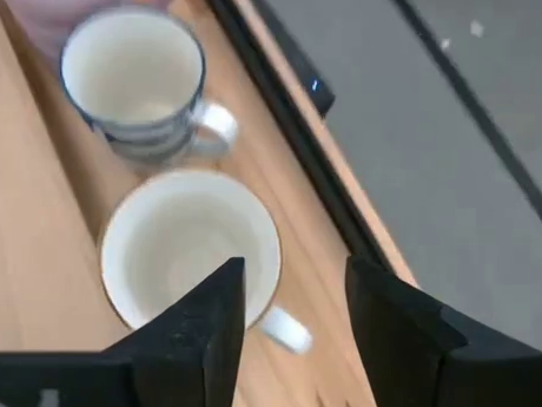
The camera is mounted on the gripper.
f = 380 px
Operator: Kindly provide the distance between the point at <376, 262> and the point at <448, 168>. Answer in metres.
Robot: 1.191 metres
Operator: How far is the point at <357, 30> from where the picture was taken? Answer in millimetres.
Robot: 1448 millimetres
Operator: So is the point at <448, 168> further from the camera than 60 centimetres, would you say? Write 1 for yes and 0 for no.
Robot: 1
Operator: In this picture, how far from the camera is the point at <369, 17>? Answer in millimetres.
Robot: 1473 millimetres
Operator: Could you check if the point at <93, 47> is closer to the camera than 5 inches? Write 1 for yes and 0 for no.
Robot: 0
